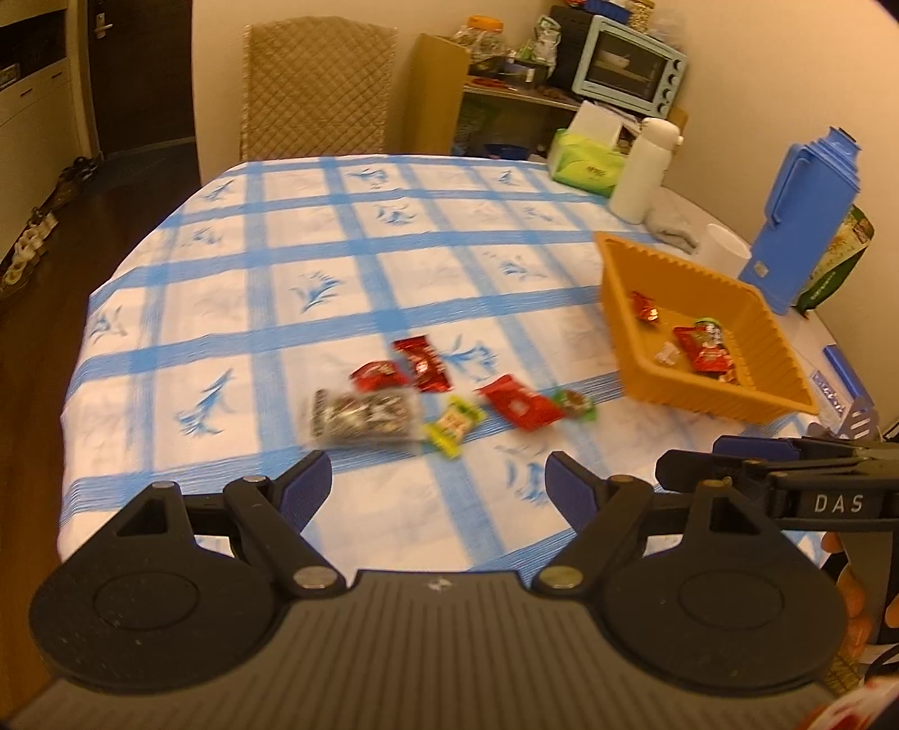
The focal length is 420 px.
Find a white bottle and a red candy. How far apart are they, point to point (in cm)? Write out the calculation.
White bottle: at (650, 153), depth ≈ 54.6 cm
Red candy: at (522, 406), depth ≈ 31.1 cm
Offset across the image ≈ 45.0 cm
Depth offset = 54.6 − 31.1 = 23.5 cm
Straight-line distance = √(offset across the image² + depth offset²) = √(45.0² + 23.5²) = 50.8 cm
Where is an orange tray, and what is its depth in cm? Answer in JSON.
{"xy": [657, 274], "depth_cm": 45.3}
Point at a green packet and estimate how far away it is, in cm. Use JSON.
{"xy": [579, 160], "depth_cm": 64.9}
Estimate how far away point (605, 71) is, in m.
1.071
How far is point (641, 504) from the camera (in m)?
0.081
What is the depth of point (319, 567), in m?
0.062
